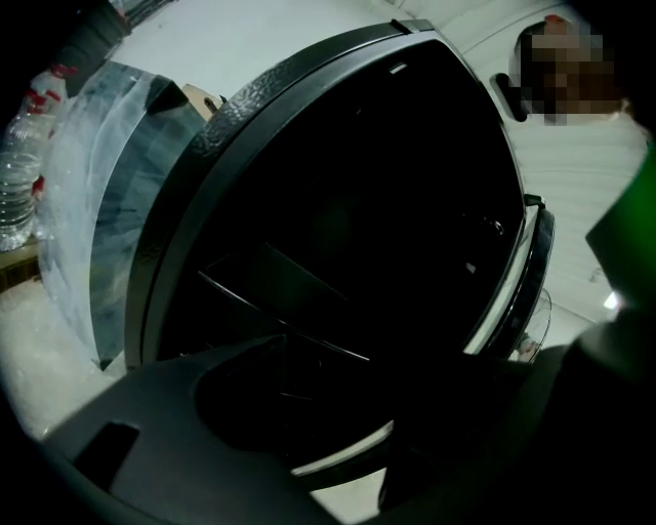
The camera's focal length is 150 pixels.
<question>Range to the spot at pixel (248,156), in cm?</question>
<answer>5.8</answer>
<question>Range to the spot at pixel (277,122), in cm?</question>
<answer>5.6</answer>
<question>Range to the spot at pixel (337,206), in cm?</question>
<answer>36.7</answer>
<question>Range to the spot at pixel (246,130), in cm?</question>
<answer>5.3</answer>
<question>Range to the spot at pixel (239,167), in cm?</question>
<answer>5.8</answer>
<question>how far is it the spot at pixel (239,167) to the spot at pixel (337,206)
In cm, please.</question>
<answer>32.8</answer>
